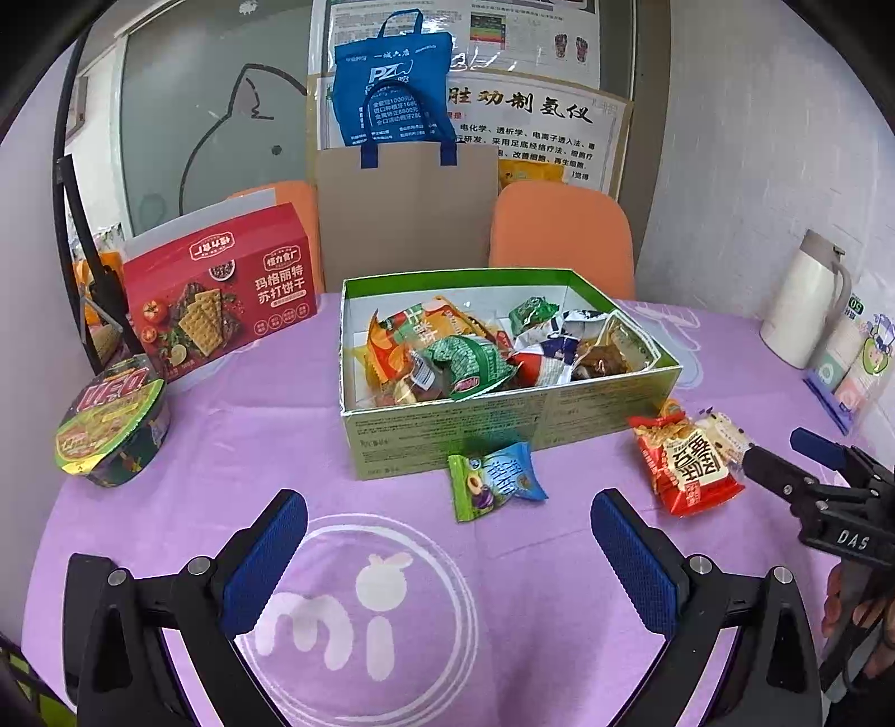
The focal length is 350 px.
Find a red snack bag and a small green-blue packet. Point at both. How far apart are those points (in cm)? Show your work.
Red snack bag: at (691, 467), depth ≈ 21.1 cm
Small green-blue packet: at (495, 480), depth ≈ 22.0 cm
Difference across the image ≈ 15.4 cm
Depth difference = 22.0 - 21.1 = 0.9 cm
Total distance = √(difference across the image² + depth difference²) = √(15.4² + 0.9²) = 15.4 cm
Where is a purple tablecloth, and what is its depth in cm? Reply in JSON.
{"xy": [392, 588], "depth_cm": 18.2}
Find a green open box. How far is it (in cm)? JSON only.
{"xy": [448, 434], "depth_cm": 22.6}
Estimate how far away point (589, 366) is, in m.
0.254
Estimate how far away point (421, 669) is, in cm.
14.4
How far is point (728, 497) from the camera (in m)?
0.193
